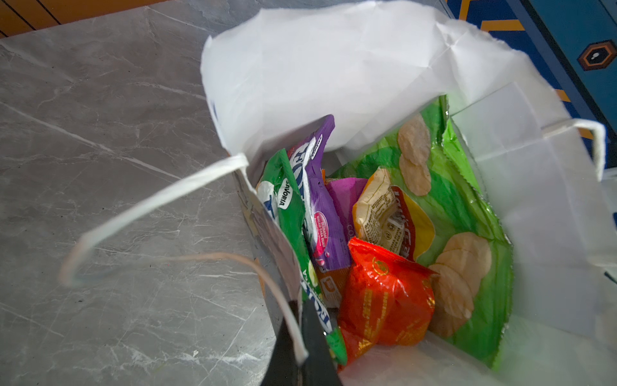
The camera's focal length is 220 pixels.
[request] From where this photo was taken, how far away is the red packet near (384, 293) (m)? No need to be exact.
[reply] 0.15 meters.
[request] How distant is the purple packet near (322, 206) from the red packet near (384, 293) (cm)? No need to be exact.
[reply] 7 centimeters.
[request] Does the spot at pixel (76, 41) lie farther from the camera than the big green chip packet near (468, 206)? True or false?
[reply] True.
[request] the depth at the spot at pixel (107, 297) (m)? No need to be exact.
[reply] 0.28 meters.
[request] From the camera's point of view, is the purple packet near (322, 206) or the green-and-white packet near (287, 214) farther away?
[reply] The purple packet.
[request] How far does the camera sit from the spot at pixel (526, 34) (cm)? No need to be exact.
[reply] 46 centimeters.
